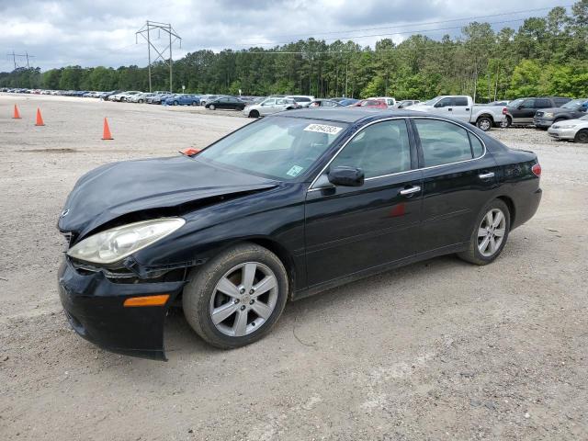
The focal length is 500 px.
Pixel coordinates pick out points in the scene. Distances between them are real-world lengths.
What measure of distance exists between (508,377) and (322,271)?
1.39 metres

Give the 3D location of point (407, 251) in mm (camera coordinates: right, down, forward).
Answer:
(958, 260, 4262)

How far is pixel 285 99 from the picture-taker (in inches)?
1539

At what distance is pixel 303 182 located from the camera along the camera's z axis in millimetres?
3605

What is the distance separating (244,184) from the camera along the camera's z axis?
139 inches

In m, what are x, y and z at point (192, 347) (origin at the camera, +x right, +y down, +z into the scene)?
(-0.68, 0.85, 3.39)

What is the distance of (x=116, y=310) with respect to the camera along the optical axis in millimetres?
2865

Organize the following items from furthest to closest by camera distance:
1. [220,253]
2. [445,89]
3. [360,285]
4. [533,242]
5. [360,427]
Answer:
1. [445,89]
2. [533,242]
3. [360,285]
4. [220,253]
5. [360,427]

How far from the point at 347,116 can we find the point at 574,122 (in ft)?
60.4

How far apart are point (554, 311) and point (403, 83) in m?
73.0

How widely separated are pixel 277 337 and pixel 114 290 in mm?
1225

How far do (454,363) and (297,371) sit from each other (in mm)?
1031

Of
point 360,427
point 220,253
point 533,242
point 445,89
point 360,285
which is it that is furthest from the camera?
point 445,89

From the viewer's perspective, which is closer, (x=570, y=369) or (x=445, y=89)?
(x=570, y=369)

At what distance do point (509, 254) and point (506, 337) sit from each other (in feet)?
6.83

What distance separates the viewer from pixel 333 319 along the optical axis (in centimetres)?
386

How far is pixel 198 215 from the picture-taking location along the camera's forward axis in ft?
10.3

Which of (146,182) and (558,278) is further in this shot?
(558,278)

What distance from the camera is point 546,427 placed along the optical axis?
2.68 meters

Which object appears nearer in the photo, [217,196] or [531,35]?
[217,196]

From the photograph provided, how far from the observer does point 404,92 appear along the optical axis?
72.0 metres

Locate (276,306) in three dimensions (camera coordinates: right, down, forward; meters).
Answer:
(-0.12, 0.59, 3.48)

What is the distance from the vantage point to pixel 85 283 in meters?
2.91
